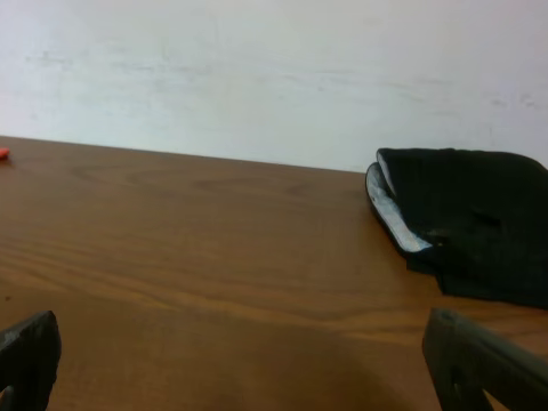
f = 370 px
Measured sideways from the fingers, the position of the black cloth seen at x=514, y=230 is 299 mm right.
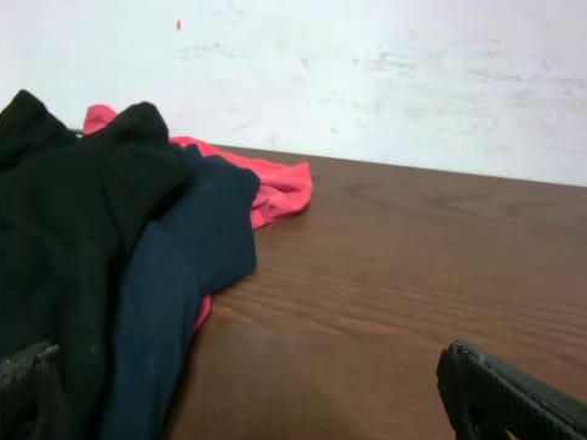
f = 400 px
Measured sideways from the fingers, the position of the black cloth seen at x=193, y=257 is 47 mm left.
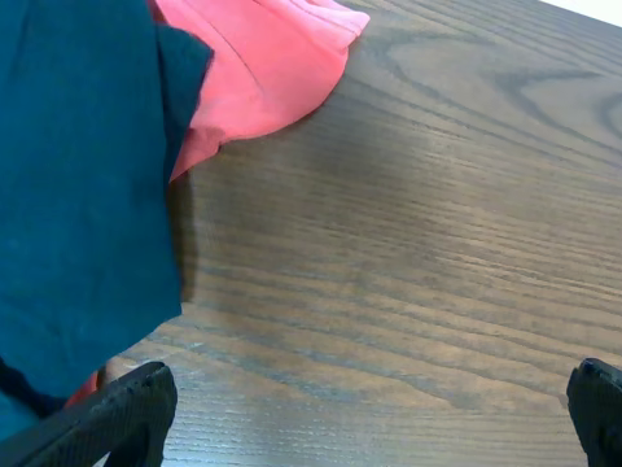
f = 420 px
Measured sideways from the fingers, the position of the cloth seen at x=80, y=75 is 150 mm left.
